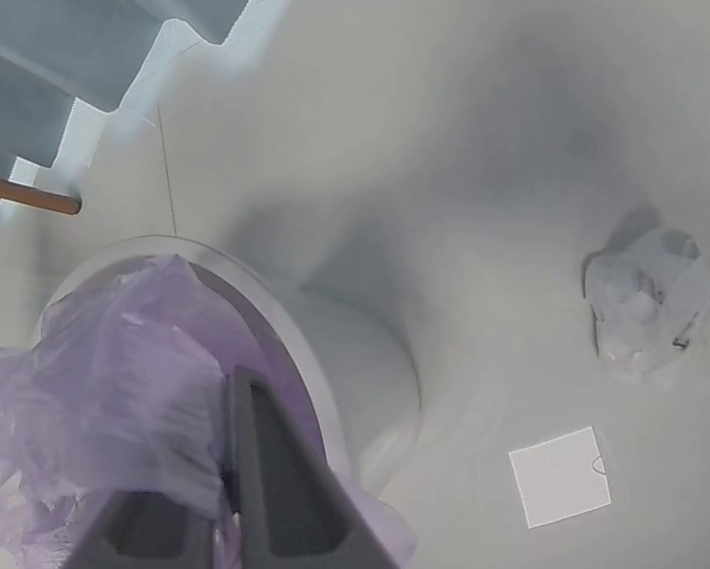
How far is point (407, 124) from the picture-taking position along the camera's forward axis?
0.41 meters

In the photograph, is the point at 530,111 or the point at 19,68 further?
the point at 19,68

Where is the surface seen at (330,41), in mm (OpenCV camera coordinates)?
(-17, -260, 437)

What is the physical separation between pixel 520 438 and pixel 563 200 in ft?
0.64

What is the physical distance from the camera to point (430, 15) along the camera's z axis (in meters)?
0.40

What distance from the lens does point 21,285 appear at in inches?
24.15

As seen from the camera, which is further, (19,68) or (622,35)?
(19,68)

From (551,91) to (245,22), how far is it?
367mm

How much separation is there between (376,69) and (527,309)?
26.6cm

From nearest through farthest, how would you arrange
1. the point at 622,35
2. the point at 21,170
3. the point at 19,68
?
the point at 622,35, the point at 19,68, the point at 21,170

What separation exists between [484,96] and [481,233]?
0.12 metres

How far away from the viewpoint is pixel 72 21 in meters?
0.39

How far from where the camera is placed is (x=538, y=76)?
36.8cm

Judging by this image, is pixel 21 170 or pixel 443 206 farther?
pixel 21 170

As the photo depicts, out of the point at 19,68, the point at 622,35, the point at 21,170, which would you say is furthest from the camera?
the point at 21,170

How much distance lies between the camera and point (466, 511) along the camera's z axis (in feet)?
1.24

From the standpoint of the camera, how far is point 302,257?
443 mm

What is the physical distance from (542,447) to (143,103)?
609mm

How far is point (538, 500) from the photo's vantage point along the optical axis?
14.19 inches

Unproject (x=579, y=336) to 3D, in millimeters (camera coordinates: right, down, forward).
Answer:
(180, 48, 362)

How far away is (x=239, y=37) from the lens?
478 mm

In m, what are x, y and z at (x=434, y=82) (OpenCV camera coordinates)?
(0.083, -0.186, 0.401)

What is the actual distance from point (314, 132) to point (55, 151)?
1.434ft
